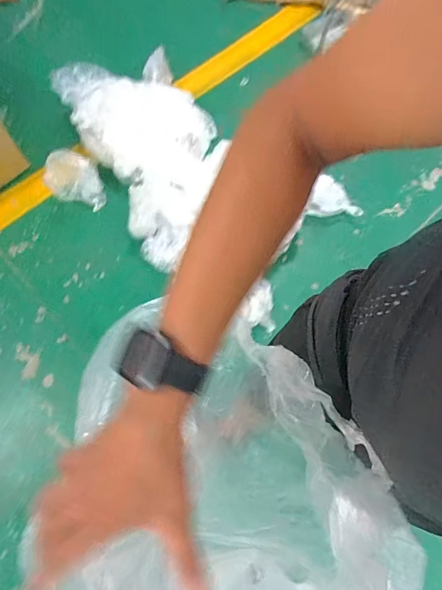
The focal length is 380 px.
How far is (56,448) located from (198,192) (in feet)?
3.182

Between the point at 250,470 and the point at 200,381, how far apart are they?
0.297m

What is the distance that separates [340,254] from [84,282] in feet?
3.032

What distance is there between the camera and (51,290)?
136.0cm

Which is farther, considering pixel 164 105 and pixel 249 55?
pixel 249 55

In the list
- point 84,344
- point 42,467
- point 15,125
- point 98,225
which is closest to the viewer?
point 42,467

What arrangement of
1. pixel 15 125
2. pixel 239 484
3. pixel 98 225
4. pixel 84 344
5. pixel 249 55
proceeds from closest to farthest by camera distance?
1. pixel 239 484
2. pixel 84 344
3. pixel 98 225
4. pixel 249 55
5. pixel 15 125

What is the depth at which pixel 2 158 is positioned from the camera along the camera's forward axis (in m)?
1.432

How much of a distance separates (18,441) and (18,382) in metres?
0.187

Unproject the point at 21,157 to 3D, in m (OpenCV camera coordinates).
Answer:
(-0.777, -0.535, 1.466)

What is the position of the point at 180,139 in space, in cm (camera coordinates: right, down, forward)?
(-15.3, -59.0, 142.8)

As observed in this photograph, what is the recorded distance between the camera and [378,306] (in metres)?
0.339

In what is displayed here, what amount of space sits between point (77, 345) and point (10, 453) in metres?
0.377

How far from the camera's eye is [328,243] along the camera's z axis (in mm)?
1330

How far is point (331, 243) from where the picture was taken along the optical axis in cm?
133.1

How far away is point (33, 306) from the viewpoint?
1332 millimetres

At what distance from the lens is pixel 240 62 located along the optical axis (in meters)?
1.922

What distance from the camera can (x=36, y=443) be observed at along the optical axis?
3.790 feet

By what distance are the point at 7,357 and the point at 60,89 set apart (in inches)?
45.60

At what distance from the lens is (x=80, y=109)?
4.600ft

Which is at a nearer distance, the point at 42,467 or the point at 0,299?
the point at 42,467

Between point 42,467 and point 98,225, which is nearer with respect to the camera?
point 42,467

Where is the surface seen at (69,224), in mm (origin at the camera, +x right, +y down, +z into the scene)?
(-579, -268, 1437)
